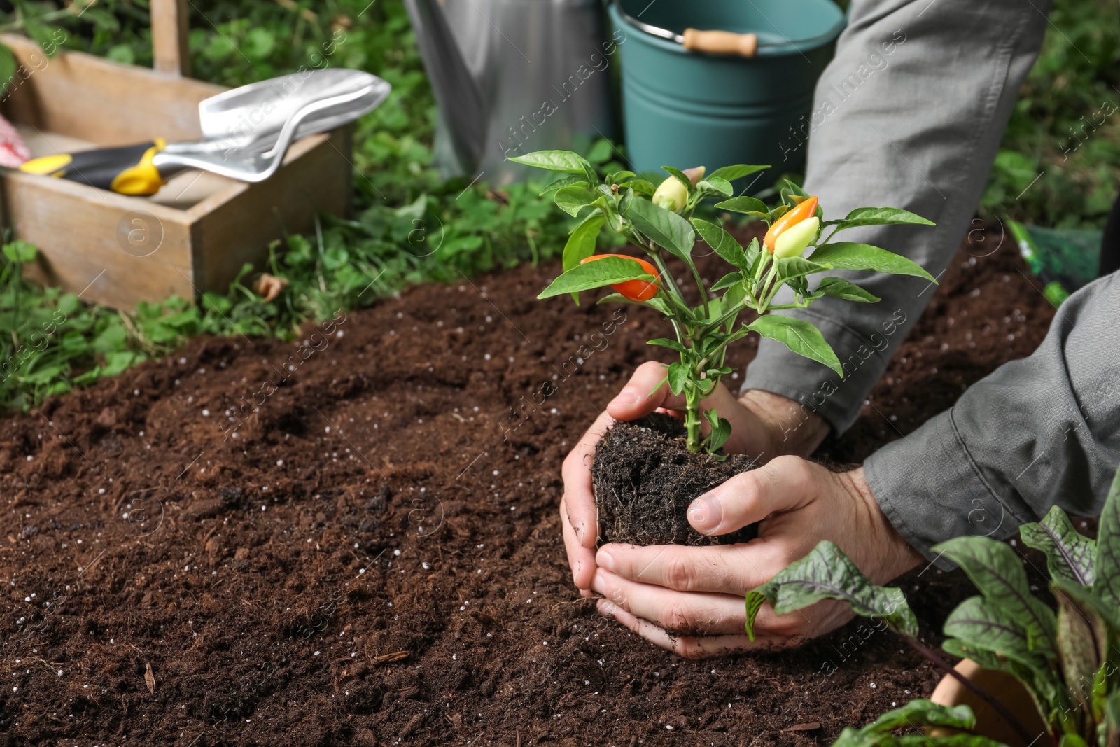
Prompt: Which would need a longer box to fit in, the orange chili pepper near (633, 285) or the pepper plant near (736, 288)?
Response: The pepper plant

Prompt: I'd like to know the width of the orange chili pepper near (633, 285).
Response: 22 millimetres

Prompt: Could you estimate how far the orange chili pepper near (633, 285) is from the camera?
Response: 704 millimetres

Prompt: Which one is more in the foreground, the glossy green leaf near (831, 586) or the pepper plant near (736, 288)?
Response: The glossy green leaf

